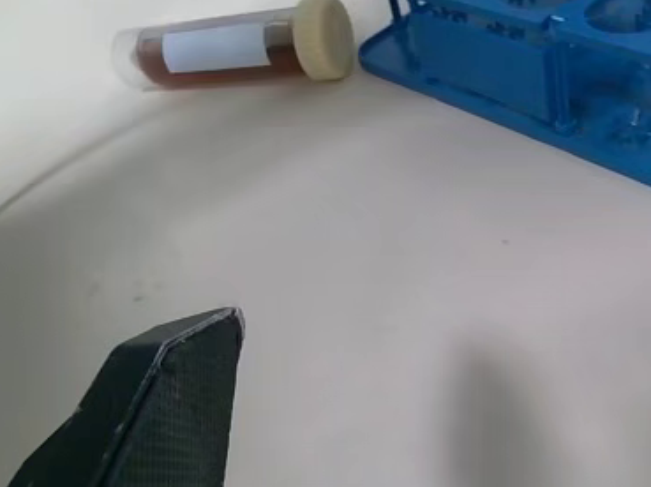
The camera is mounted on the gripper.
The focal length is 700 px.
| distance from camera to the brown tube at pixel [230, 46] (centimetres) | 29 |
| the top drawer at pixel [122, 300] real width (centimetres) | not in the image |
